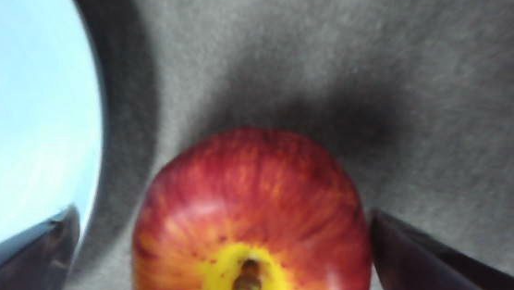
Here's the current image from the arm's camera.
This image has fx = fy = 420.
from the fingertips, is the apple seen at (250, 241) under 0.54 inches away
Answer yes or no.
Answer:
No.
